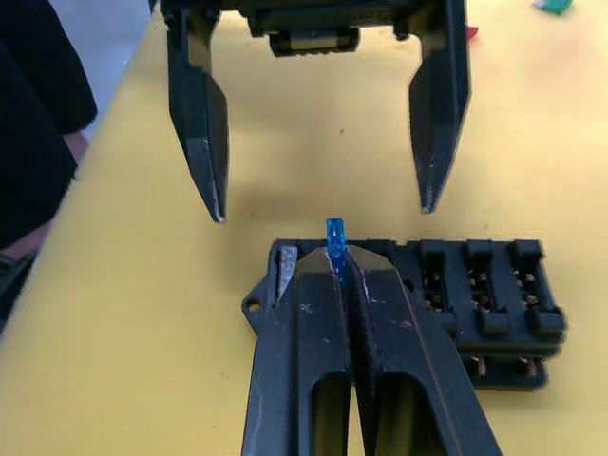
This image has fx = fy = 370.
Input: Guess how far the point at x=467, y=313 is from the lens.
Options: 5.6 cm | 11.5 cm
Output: 11.5 cm
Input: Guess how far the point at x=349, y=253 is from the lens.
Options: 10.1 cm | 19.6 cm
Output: 10.1 cm
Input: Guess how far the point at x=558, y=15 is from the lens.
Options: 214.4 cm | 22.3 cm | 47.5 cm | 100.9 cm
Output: 22.3 cm
